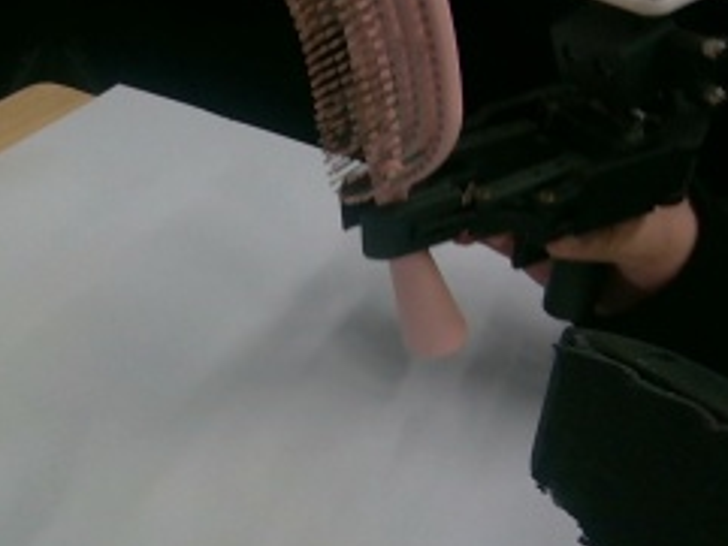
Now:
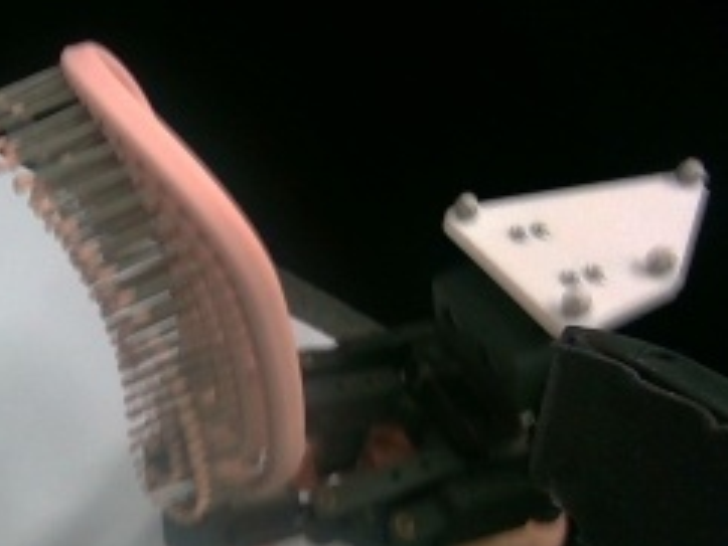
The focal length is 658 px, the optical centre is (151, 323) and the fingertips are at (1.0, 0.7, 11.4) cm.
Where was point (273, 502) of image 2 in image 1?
[442, 197]
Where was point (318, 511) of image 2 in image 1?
[477, 202]
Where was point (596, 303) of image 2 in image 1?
out of view
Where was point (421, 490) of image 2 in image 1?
[558, 177]
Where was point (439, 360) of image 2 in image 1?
[570, 91]
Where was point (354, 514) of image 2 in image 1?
[506, 202]
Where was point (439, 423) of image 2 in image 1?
[569, 143]
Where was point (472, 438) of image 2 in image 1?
[598, 139]
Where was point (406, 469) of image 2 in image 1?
[544, 167]
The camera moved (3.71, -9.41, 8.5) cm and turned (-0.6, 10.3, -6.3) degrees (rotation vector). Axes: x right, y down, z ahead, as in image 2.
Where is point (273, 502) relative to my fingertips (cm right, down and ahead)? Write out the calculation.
Same point in image 1: (442, 197)
Lens distortion: small
Corrected for the turn = (442, 197) rotated by (0.6, -10.3, 6.3) degrees = (322, 222)
Parallax in y = 222 - 502 = -280 px
Pixels from centre = 222 - 323 = -101 px
Depth = (focal length · move down - pixels from centre · move ahead) / parallax = (658 · (-9.41) - (-101) · 8.5) / (-280) = (-6191.78 - (-858.5)) / (-280) = -5333.28 / (-280) = 19.0 cm
Right of the camera = (x - centre x) · depth / focal length = (273 - 151) · 19.0 / 658 = 3.5 cm
Down from the camera = (y - centre y) · depth / focal length = (502 - 323) · 19.0 / 658 = 5.2 cm
From the fingertips = (right, down, depth) - fingertips = (3.5, 5.2, 19.0) - (1.0, 0.7, 11.4) = (2.5, 4.5, 7.6) cm
Would the fingertips close on that exact spot? no
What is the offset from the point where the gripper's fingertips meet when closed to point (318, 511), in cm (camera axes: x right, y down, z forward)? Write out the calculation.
Same point in image 1: (477, 202)
Lens distortion: small
Corrected for the turn = (477, 202) rotated by (0.6, -10.3, 6.3) degrees = (352, 231)
Parallax in y = 231 - 511 = -280 px
Pixels from centre = 231 - 323 = -92 px
Depth = (focal length · move down - pixels from centre · move ahead) / parallax = (658 · (-9.41) - (-92) · 8.5) / (-280) = (-6191.78 - (-782)) / (-280) = -5409.78 / (-280) = 19.3 cm
Right of the camera = (x - centre x) · depth / focal length = (318 - 151) · 19.3 / 658 = 4.9 cm
Down from the camera = (y - centre y) · depth / focal length = (511 - 323) · 19.3 / 658 = 5.5 cm
From the fingertips = (right, down, depth) - fingertips = (4.9, 5.5, 19.3) - (1.0, 0.7, 11.4) = (3.9, 4.8, 7.9) cm
Would the fingertips close on that exact spot? no
